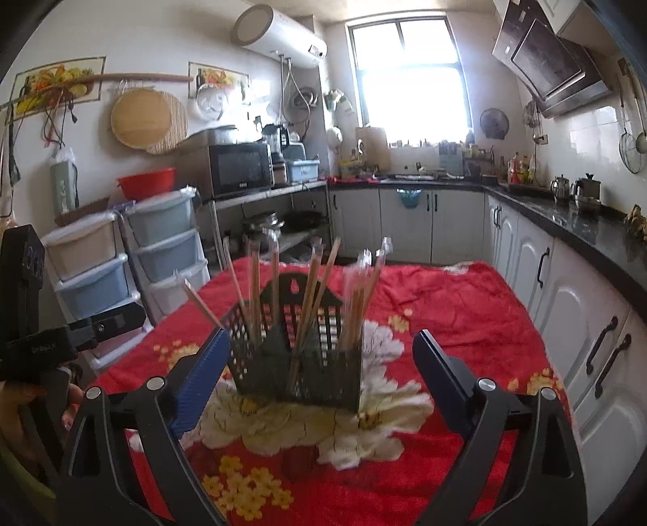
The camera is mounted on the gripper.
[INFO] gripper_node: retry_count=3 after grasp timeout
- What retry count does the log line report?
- 3 retries
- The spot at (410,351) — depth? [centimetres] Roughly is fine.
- 35 cm
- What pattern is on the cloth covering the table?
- Large pale flowers and smaller yellow ones.
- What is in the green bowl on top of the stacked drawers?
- The bowl there is red, not green, and its contents can't be seen.
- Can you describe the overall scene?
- This is a kitchen with pale cabinets and a dark countertop running around the far and right sides, lit by a bright window. In the foreground, a dark basket holding thin sticks stands on a covered table between the gripper's jaws. Storage drawers, a shelf with appliances and a wall-mounted white tank are on the left.
